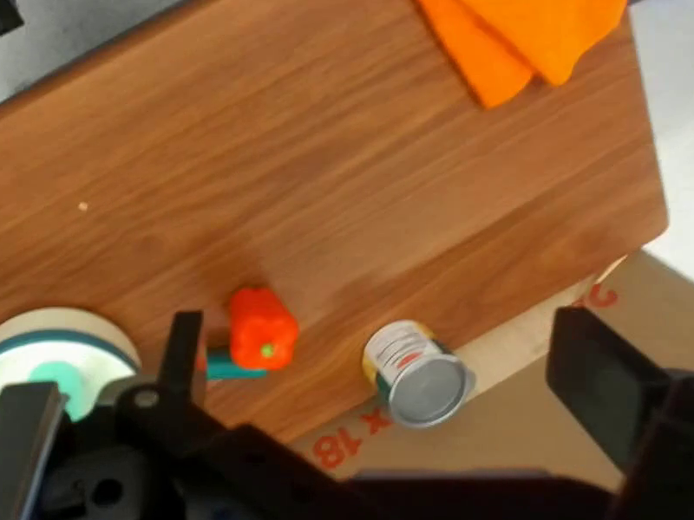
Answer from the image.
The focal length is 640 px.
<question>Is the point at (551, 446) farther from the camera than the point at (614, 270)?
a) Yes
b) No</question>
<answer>b</answer>
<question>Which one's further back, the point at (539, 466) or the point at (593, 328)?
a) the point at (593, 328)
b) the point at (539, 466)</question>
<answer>b</answer>
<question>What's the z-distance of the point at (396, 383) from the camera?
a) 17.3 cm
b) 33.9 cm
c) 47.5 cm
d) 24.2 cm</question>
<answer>c</answer>
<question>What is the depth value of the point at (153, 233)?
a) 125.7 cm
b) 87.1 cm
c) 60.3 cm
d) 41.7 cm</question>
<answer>d</answer>
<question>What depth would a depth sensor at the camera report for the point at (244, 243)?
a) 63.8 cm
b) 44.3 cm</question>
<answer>b</answer>
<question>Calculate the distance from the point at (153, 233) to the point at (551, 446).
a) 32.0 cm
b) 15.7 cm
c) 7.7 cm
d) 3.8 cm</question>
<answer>a</answer>
